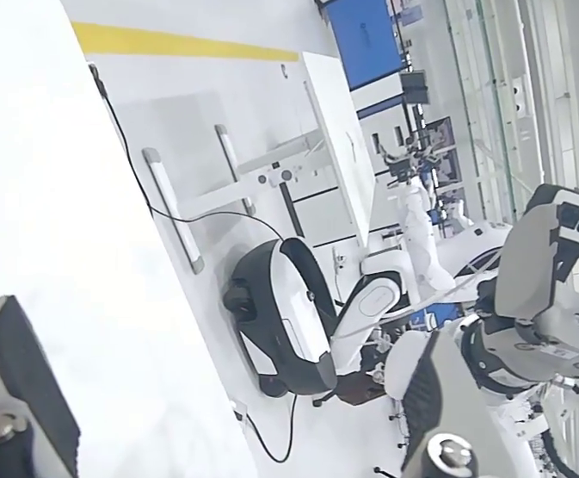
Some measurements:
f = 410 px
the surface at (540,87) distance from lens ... 6.84m
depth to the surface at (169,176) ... 1.65m
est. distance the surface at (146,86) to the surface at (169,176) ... 0.39m
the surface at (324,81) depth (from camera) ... 1.47m
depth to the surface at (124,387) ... 0.32m
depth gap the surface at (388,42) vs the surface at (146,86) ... 5.00m
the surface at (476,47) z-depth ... 6.93m
